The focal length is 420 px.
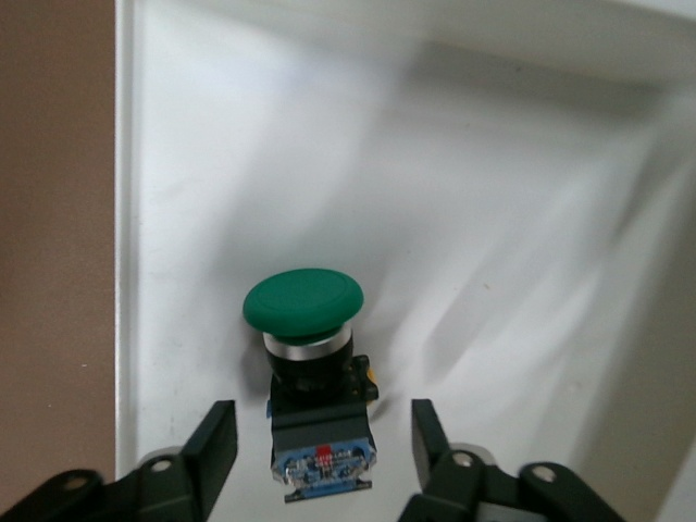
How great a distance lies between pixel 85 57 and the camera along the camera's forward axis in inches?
7.51

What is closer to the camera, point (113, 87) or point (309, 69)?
point (309, 69)

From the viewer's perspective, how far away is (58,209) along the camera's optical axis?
210 mm

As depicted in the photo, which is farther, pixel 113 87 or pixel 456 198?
pixel 113 87

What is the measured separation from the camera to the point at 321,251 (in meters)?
0.161

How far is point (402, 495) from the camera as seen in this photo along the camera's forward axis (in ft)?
0.691

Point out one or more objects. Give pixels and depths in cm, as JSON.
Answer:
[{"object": "open drawer", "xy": [522, 218], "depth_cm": 16.9}]

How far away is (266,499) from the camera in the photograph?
0.200m

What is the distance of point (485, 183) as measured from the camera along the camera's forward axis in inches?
6.40

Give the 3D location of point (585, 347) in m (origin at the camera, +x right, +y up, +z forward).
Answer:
(0.107, -0.039, 0.191)

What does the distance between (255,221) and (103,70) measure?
0.116 m

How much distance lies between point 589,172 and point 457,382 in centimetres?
10.4

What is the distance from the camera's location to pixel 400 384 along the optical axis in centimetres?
18.7

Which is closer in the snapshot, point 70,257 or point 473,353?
point 473,353

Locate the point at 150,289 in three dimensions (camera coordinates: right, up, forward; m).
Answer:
(-0.076, -0.010, 0.159)

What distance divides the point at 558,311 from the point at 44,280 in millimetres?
256

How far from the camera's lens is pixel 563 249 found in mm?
176
